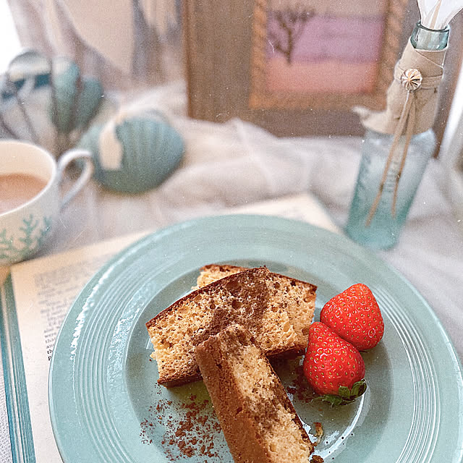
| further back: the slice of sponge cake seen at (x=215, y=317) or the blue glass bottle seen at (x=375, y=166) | The blue glass bottle. |
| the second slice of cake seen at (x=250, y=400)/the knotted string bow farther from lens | The knotted string bow. |
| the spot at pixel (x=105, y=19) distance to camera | 534 mm. |
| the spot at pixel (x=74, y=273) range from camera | 521 mm. |
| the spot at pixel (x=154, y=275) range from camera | 496 mm. |
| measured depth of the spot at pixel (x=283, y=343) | 441 mm. |
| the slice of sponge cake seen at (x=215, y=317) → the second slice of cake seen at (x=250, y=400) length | 61 mm. |
